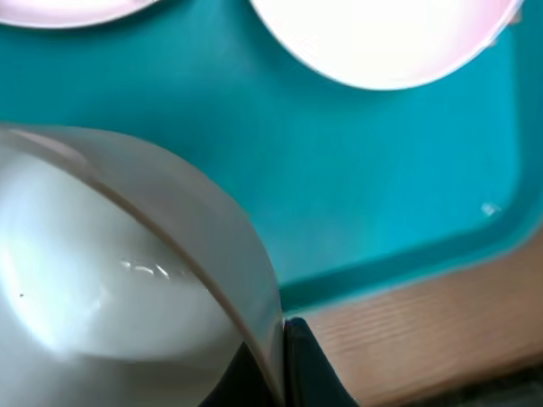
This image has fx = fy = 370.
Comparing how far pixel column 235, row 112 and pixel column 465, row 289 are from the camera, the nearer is pixel column 235, row 112.
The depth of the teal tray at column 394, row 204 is 21cm.
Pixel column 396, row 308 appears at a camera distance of 24cm.
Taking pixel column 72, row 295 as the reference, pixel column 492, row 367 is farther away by 13cm.
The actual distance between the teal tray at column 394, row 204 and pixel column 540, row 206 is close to 8cm.
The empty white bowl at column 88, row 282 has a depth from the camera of 13cm.
